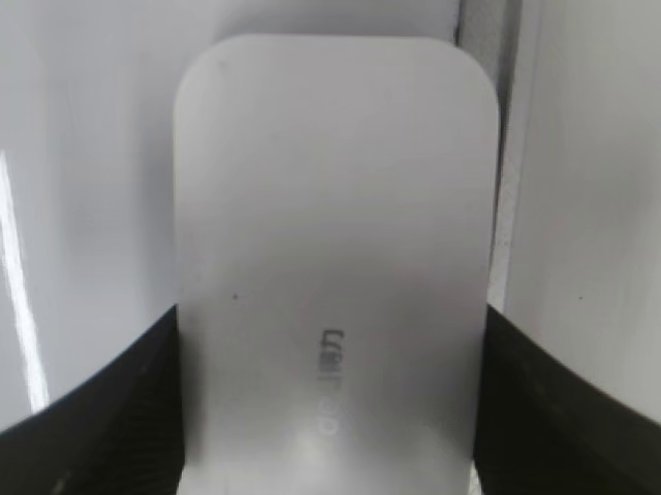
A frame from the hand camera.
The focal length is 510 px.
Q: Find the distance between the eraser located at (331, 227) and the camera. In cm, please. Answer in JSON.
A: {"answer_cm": 9.3}
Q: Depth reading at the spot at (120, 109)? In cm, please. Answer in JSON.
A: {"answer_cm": 12.7}
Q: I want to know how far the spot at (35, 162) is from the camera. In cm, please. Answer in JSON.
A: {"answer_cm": 13.0}
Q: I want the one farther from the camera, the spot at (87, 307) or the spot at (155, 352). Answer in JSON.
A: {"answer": "spot at (87, 307)"}
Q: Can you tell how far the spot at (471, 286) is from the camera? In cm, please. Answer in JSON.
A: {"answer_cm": 9.6}
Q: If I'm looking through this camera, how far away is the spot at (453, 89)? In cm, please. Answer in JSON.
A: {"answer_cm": 9.1}
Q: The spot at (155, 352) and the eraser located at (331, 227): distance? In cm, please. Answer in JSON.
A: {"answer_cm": 3.9}
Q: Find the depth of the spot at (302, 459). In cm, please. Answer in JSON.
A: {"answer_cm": 10.0}
